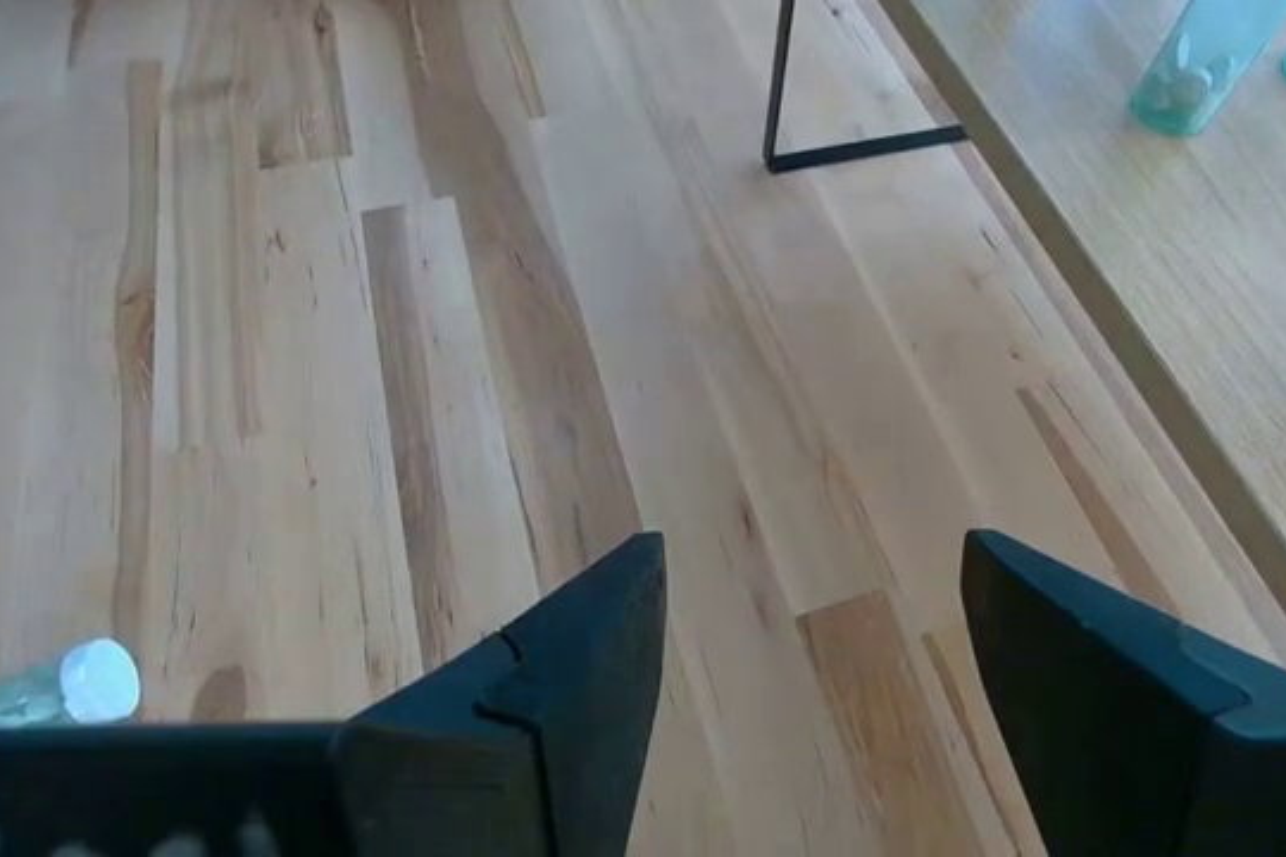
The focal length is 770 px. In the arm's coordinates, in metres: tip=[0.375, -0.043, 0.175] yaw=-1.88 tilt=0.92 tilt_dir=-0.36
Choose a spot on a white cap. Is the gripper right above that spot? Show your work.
White cap: at (101, 677)
Going straight down, the gripper lands at: (747, 768)
Offset right in the image ≈ -0.207 m
Offset up in the image ≈ 0.018 m
Image right, in the arm's axes = (cos(yaw), sin(yaw)) = (cos(-1.88), sin(-1.88)) = (-0.304, -0.953)
Image up, in the arm's axes = (-sin(yaw), cos(yaw)) = (0.953, -0.304)
Move = offset right × image right + offset up × image up = -0.207 × (-0.304, -0.953) + 0.018 × (0.953, -0.304) = (0.080, 0.192) m
New position = tip + move = (0.375, -0.043) + (0.080, 0.192) = (0.455, 0.149) m
Distance to move = √(0.080² + 0.192²) = 0.208 m
Lined up (within 0.02 m)? 0.208 ≥ 0.02, so no
